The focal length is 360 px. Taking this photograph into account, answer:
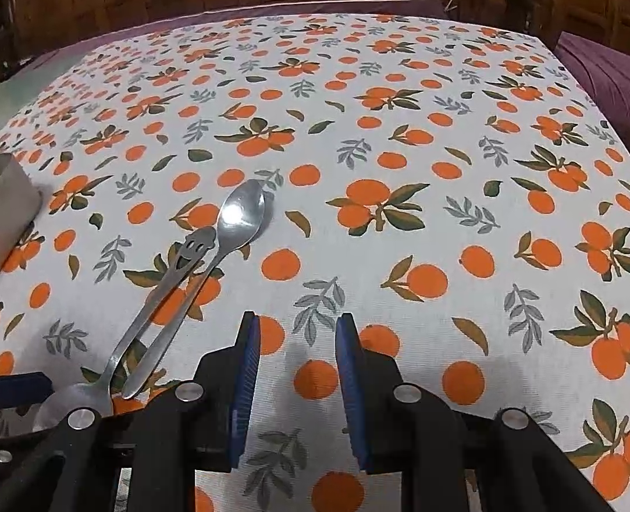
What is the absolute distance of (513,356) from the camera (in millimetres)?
152

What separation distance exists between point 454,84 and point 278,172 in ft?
0.704

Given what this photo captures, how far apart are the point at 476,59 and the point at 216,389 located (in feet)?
1.449

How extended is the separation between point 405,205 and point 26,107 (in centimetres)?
63.2

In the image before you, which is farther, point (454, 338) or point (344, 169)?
point (344, 169)

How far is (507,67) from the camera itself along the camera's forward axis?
34.2 cm

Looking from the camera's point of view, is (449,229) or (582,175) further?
(582,175)

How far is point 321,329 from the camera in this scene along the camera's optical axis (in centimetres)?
17.1

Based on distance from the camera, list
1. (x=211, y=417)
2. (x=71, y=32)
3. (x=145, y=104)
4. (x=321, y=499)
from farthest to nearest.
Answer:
(x=71, y=32) → (x=145, y=104) → (x=321, y=499) → (x=211, y=417)

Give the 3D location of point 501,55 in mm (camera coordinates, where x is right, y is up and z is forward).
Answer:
(246, 254, 365)

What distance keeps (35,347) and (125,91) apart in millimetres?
342

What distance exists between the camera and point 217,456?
65 millimetres

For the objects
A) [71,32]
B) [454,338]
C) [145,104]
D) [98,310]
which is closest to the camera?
[454,338]

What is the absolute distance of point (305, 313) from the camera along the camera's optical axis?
17.8 centimetres

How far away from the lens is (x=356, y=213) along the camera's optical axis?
21.5cm

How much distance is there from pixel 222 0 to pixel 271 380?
1317 millimetres

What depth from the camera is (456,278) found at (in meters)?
0.182

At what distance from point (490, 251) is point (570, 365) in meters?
0.082

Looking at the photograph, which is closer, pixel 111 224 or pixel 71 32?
pixel 111 224

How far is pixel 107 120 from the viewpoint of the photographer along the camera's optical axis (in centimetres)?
33.1

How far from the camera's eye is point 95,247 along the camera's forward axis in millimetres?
216

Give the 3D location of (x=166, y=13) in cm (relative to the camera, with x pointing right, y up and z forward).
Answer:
(-56.4, 93.1, 105.9)

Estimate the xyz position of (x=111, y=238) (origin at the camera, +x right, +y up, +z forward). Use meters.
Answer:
(-0.140, 0.010, 0.219)
